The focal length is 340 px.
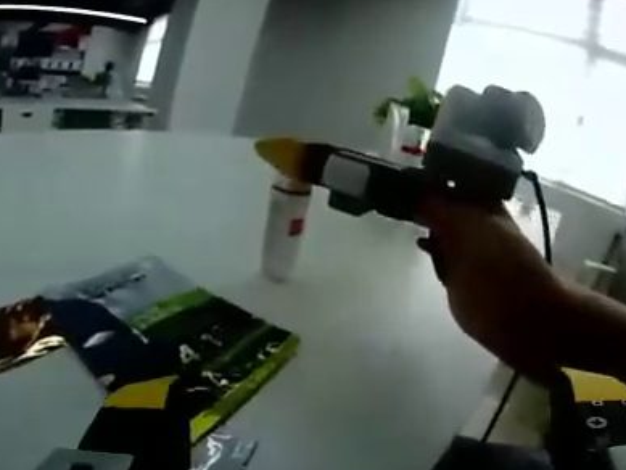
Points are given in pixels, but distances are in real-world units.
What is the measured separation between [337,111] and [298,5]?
151.4cm

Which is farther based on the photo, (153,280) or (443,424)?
(153,280)

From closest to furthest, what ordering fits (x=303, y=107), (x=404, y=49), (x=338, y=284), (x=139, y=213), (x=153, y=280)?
1. (x=153, y=280)
2. (x=338, y=284)
3. (x=139, y=213)
4. (x=404, y=49)
5. (x=303, y=107)

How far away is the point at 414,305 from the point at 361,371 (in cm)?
11.9

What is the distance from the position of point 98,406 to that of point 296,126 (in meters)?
3.464

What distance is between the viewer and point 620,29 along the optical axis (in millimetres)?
1374

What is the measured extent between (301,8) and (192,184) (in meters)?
3.625

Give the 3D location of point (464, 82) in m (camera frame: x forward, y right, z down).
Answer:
(2.293, 1.150, -1.196)

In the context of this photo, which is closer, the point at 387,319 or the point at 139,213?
the point at 387,319

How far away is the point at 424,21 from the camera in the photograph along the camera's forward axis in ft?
7.876

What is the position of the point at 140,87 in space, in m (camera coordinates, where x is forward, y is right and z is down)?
(4.035, -2.481, -1.988)

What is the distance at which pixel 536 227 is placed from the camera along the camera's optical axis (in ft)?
2.856

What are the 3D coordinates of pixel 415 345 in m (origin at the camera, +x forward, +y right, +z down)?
(0.242, 0.076, 0.085)

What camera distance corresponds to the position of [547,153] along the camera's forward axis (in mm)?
1973

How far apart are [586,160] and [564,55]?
816mm

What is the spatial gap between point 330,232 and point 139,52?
5842 millimetres

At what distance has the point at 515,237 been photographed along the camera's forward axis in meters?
0.175

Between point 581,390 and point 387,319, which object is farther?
point 387,319

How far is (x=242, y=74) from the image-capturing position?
297.5cm

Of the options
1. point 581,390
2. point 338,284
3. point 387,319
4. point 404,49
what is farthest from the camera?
point 404,49

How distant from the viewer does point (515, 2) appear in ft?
6.161

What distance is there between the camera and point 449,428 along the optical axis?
0.162m

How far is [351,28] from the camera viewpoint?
2.860 m
